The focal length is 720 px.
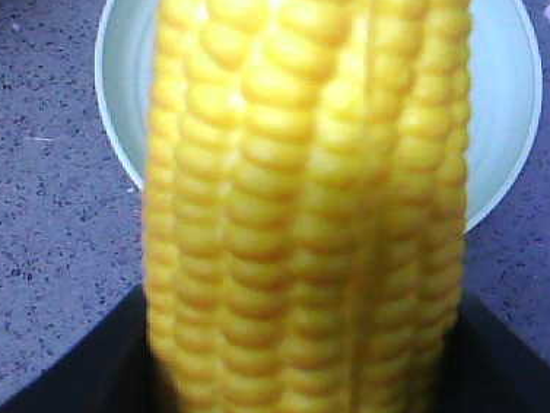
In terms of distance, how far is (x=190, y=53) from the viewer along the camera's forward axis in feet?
0.28

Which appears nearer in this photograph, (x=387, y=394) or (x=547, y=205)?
(x=387, y=394)

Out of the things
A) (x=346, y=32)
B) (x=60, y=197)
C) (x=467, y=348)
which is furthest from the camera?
(x=60, y=197)

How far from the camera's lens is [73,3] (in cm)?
34.4

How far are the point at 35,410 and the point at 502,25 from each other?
304mm

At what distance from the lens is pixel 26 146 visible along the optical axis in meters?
0.32

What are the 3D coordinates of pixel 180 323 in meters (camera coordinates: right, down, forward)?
(-0.012, 0.015, 0.094)

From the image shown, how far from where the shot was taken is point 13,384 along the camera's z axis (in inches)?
11.54

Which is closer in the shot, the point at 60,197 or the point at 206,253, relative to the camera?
the point at 206,253

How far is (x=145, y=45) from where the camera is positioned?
32.7cm

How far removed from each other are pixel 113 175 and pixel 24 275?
0.05 m

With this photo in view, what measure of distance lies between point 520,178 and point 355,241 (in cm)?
26.4

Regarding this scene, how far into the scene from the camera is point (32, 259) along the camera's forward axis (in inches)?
12.12

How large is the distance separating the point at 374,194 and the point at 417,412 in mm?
35

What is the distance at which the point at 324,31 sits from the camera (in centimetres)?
7.9

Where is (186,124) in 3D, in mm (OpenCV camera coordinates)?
(-11, -10, 86)

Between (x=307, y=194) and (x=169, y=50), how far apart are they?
0.02m

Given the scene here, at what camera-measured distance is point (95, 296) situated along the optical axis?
11.98 inches

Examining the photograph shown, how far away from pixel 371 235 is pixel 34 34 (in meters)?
0.29

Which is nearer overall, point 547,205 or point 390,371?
point 390,371

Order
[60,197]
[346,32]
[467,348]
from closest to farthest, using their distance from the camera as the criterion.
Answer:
[346,32], [467,348], [60,197]

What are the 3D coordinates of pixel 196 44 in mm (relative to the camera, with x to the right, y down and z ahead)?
(-9, -19, 84)

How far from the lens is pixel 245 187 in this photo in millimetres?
84
